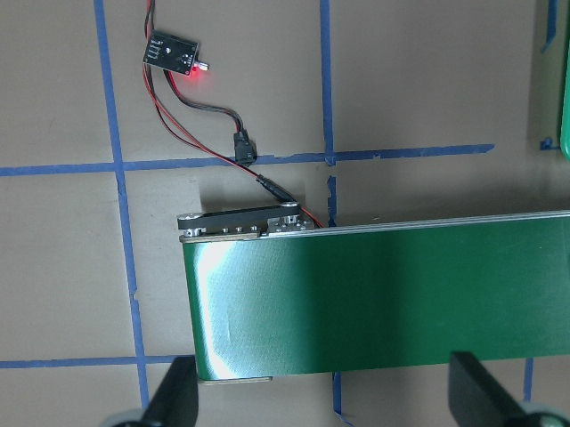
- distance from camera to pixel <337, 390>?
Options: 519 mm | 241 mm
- 519 mm
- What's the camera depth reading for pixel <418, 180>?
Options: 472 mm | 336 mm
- 472 mm
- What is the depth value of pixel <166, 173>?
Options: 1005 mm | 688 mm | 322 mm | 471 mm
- 471 mm
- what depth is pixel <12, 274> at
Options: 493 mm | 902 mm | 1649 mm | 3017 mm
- 493 mm
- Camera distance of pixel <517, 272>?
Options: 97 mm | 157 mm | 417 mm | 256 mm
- 417 mm
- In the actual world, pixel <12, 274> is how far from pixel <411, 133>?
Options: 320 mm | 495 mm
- 495 mm
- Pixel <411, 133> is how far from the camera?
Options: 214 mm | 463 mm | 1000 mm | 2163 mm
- 463 mm
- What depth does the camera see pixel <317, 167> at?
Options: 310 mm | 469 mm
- 469 mm
